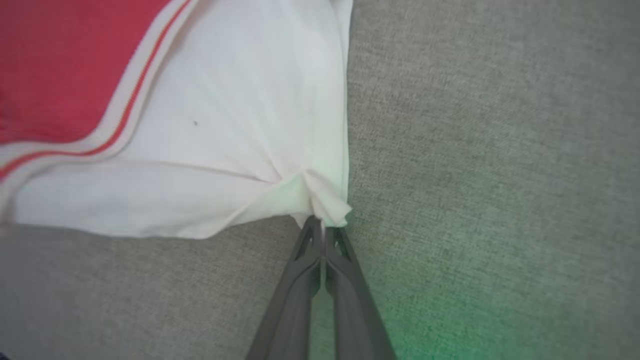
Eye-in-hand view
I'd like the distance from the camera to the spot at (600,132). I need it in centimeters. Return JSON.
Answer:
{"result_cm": 9.4}
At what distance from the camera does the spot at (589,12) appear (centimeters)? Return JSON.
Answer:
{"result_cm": 9.9}
